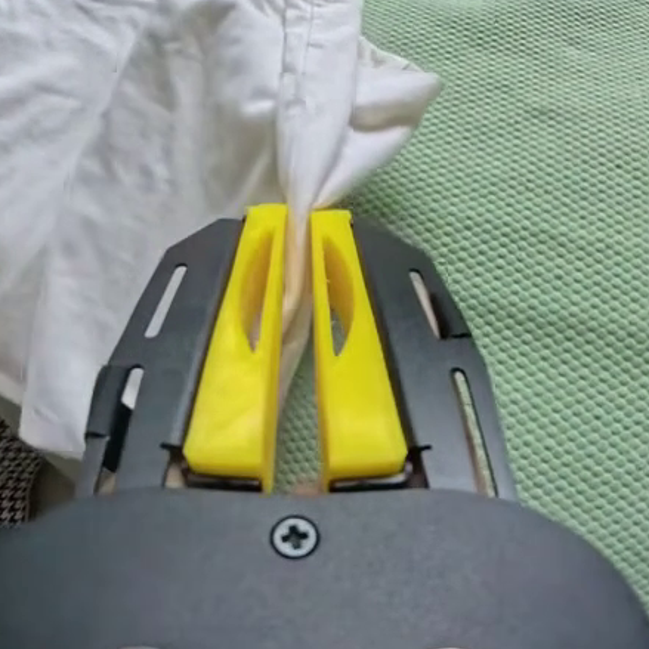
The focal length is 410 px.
Operator: How far is pixel (544,287) from where the picture was taken in m? Number only.
Robot: 0.259
Operator: How far is pixel (541,45) from where the picture was taken in m? Number only.
Robot: 0.292
Operator: How far is pixel (587,73) from where the picture was taken in m? Number only.
Robot: 0.277
